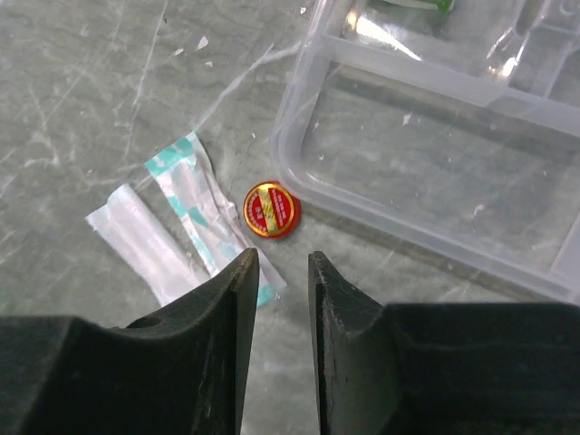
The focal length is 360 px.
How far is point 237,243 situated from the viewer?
0.554 ft

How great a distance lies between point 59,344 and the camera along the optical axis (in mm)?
32

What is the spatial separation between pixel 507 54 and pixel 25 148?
0.800 ft

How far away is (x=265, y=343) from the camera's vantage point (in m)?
0.17

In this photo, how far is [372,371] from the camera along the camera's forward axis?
0.04 m

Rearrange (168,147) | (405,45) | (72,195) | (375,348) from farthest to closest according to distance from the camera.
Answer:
(72,195), (168,147), (405,45), (375,348)

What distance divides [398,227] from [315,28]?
0.09 metres

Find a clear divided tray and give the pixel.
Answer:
(435, 145)

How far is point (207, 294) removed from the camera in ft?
0.31

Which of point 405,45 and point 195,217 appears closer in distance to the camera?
point 405,45

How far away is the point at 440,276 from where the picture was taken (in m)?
0.15

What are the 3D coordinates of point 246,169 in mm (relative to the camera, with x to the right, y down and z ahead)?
(-24, -21, 168)

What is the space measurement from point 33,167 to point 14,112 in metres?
0.03

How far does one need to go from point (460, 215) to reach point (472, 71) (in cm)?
5.8

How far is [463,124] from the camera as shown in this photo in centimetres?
14.3

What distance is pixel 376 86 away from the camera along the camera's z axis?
15.0 centimetres

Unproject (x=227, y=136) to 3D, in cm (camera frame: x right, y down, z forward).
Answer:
(-3.3, -3.7, 16.8)

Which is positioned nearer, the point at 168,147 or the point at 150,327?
the point at 150,327
